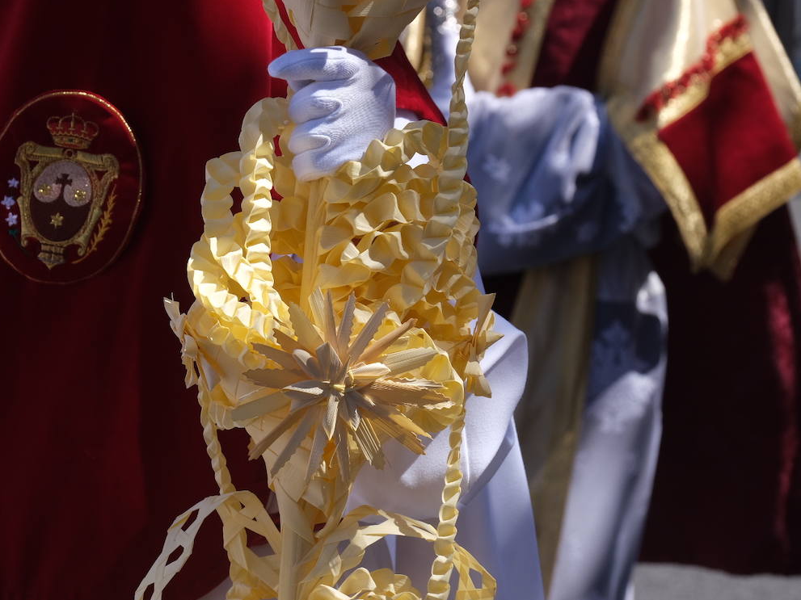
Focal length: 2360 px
<question>Where along the depth axis is the woven palm star at (340, 389), counting from the camera in cm? Leave out the unit.</question>
<answer>150</answer>
<question>Where along the depth axis is the white robe sleeve at (554, 180), counting from the camera in cm? Leave out the unit.</question>
<answer>246</answer>
<question>Where along the depth axis is the embroidered oval emblem at (64, 186), counting from the camera in cm? Leave out the unit.</question>
<answer>171</answer>
<question>Where along the depth axis is the white glove, counting from the camera in cm? Leave out the unit.</question>
<answer>154</answer>
<question>Where along the depth axis is the surface at (259, 227), counting from the camera in cm? Leave out the unit.</question>
<answer>153</answer>
<question>Where along the depth axis is the surface at (722, 100), counting from the camera in cm? Leave out the unit.</question>
<answer>254</answer>
<question>Is the surface at (368, 137) further away from the camera than the surface at (558, 510)?</question>
<answer>No.</answer>
<question>Tell me how far it is between the white robe sleeve at (554, 180) and the surface at (722, 100). Measure in cm. Leave out the unit.</question>
<answer>22</answer>
